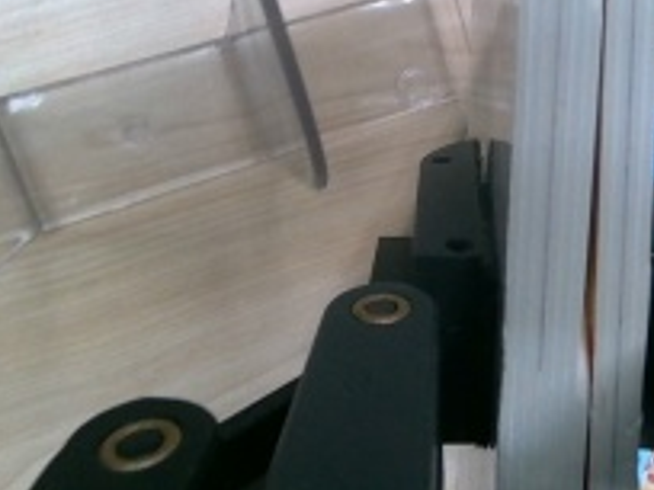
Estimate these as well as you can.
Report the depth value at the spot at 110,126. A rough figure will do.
~25 cm.
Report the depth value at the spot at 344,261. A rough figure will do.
~28 cm.
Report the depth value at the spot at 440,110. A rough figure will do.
~27 cm.
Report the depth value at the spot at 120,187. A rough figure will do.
~26 cm.
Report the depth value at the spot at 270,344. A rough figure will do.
~28 cm.
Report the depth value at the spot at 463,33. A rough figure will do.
~26 cm.
